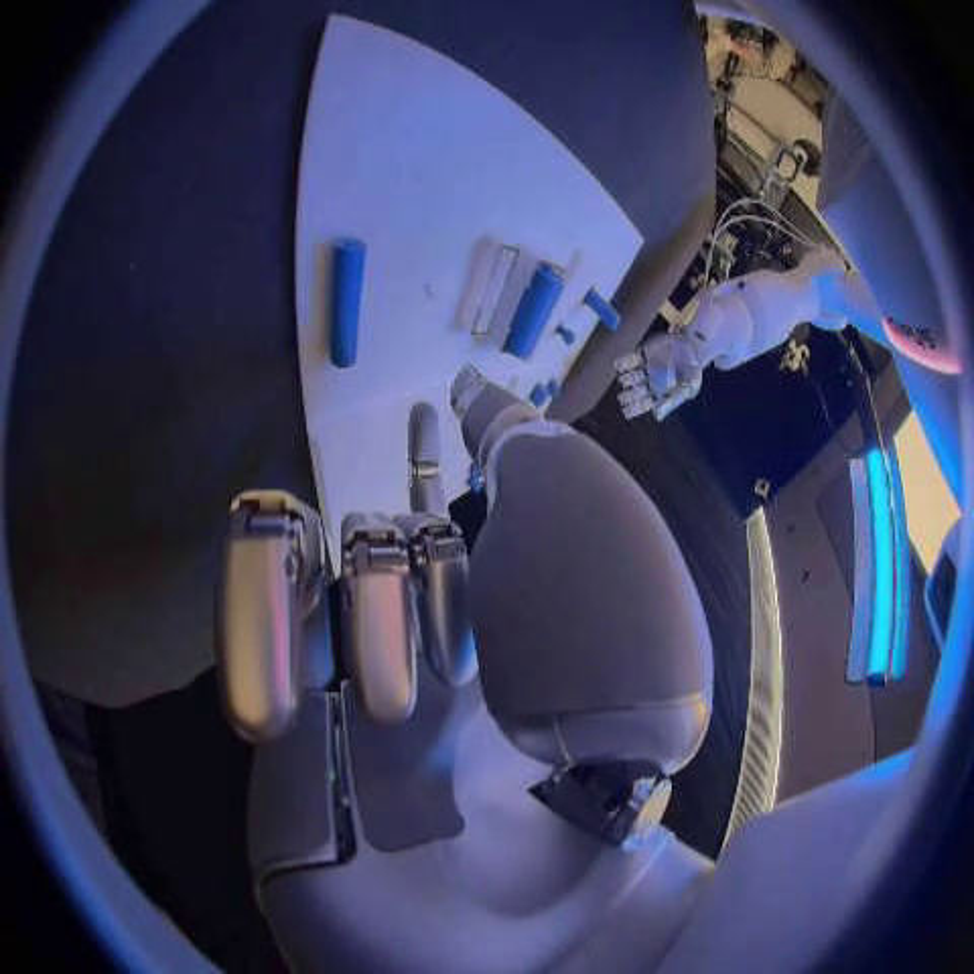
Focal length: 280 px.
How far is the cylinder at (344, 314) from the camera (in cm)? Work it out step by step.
Real span ≈ 4.8 cm
Edges: (340, 366), (350, 240)
Span in the image = √((350 - 340)² + (366 - 240)²) = 126 px
Distance = focal length · real span / span in the image = 280 · 4.8 / 126 = 10.7 cm
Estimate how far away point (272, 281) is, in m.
0.086
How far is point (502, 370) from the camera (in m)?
0.278
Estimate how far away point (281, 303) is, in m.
0.095
